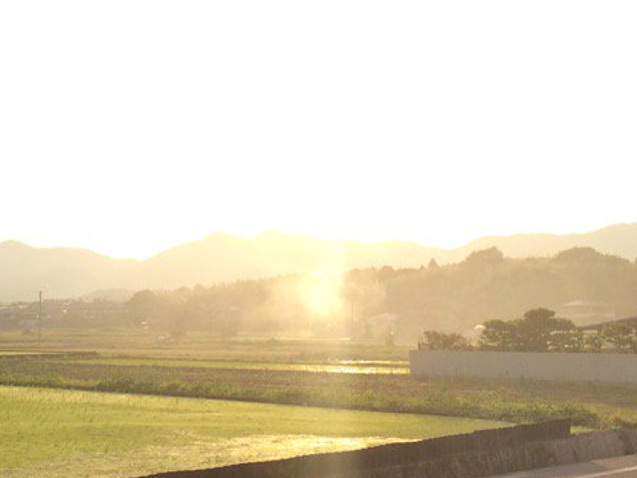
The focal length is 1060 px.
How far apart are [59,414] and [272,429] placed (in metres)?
7.66

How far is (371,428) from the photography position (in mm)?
28179

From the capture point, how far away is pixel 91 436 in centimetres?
2472

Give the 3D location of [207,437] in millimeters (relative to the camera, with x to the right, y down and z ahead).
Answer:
(-2633, 4612, 25104)

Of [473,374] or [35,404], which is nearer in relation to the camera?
[35,404]

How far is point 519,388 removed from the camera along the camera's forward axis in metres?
48.9

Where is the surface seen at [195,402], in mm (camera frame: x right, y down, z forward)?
(-4490, 5884, 38621)

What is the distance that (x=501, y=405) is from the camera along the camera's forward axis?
34267mm

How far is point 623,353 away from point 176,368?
27.4m

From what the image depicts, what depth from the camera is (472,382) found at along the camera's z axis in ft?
176

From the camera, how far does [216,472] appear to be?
46.0ft

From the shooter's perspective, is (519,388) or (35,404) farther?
(519,388)

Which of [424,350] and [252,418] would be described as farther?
[424,350]

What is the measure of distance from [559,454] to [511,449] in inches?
56.3

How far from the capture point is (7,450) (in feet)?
68.9

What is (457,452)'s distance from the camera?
18.3m

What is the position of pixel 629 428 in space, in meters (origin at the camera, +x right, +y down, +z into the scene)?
(6.24, 3.79, 22.84)

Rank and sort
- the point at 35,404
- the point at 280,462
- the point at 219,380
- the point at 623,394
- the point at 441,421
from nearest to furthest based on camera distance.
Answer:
1. the point at 280,462
2. the point at 441,421
3. the point at 35,404
4. the point at 623,394
5. the point at 219,380

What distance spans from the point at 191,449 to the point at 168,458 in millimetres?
1907

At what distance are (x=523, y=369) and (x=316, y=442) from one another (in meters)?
33.7

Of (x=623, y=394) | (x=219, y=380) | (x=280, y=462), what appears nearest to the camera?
(x=280, y=462)

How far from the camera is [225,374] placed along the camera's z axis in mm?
60007

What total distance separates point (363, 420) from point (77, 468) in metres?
13.9
